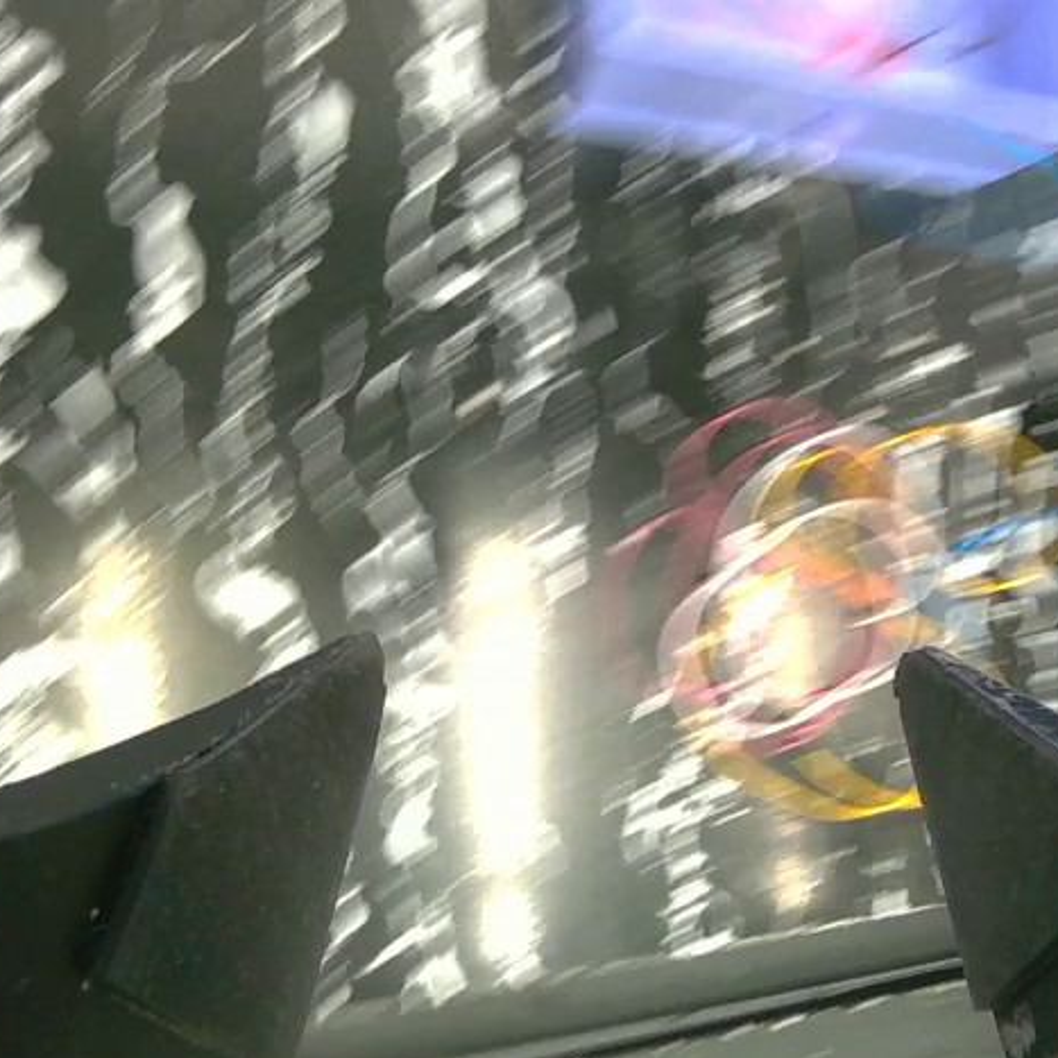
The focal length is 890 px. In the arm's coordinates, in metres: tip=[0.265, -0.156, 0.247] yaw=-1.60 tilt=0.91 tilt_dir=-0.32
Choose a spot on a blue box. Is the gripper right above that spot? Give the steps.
Blue box: at (939, 96)
Spot straight below the gripper: (452, 588)
Error right in the picture: about 0.183 m
Error up in the picture: about 0.205 m
Picture right, in the arm's axes = (cos(yaw), sin(yaw)) = (cos(-1.60), sin(-1.60)) = (-0.029, -1.000)
Picture up, in the arm's axes = (-sin(yaw), cos(yaw)) = (1.000, -0.029)
Move = error right * picture right + error up * picture up = 0.183 * (-0.029, -1.000) + 0.205 * (1.000, -0.029) = (0.200, -0.189) m
Goal = tip + move = (0.265, -0.156) + (0.200, -0.189) = (0.465, -0.345) m
Distance to move = sqrt(0.200^2 + (-0.189)^2) = 0.275 m
Lined up (within 0.02 m)? 0.275 >= 0.02, so no
